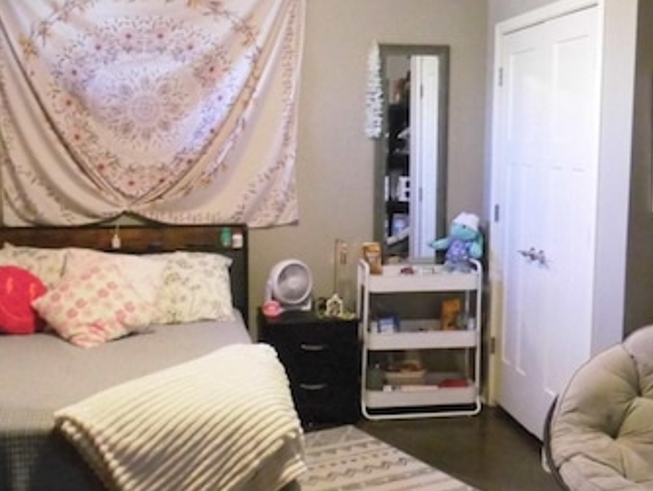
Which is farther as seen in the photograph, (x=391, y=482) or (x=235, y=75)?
(x=235, y=75)

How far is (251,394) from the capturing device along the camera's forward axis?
8.59 feet

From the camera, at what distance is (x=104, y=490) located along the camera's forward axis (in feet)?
8.11

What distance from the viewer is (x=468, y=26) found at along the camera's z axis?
14.6 feet

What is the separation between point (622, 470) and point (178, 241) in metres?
2.47

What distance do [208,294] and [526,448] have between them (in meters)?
1.64

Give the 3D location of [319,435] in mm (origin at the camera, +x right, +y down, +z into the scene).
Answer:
(-34, 912, 3985)

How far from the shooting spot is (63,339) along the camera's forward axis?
3404 mm

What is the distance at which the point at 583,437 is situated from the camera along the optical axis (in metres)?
2.60

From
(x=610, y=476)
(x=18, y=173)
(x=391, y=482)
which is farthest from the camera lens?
(x=18, y=173)

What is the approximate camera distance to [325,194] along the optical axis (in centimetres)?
444

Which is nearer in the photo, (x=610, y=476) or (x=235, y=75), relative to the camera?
(x=610, y=476)

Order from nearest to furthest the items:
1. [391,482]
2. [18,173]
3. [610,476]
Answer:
[610,476] → [391,482] → [18,173]

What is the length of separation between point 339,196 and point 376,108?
504 mm

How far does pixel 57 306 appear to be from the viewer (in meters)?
3.47

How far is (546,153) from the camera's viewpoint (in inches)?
151

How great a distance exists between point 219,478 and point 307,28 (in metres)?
2.59

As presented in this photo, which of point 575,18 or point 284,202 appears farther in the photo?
point 284,202

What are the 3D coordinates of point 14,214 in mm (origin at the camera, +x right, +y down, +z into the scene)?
(-1570, -158, 4136)

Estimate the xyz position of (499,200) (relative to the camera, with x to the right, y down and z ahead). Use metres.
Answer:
(0.90, -0.23, 4.35)

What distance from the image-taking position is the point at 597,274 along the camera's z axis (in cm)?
338

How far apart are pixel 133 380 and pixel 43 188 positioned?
69.3 inches

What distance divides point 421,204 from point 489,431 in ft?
4.11
